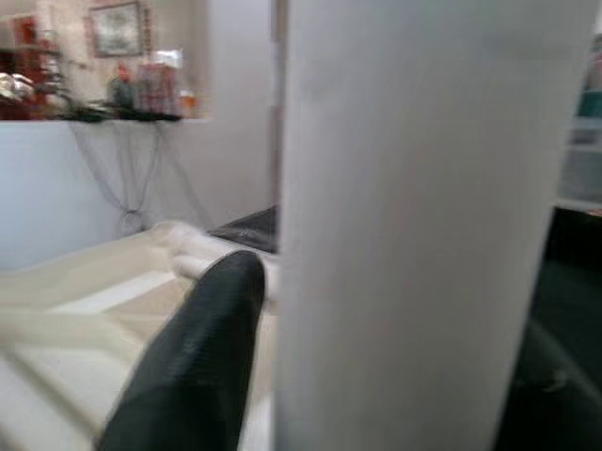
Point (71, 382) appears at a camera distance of 291 mm.
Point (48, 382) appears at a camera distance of 286 mm.
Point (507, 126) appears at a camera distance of 47 mm.
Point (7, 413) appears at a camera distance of 239 mm.
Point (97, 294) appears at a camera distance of 429 mm.
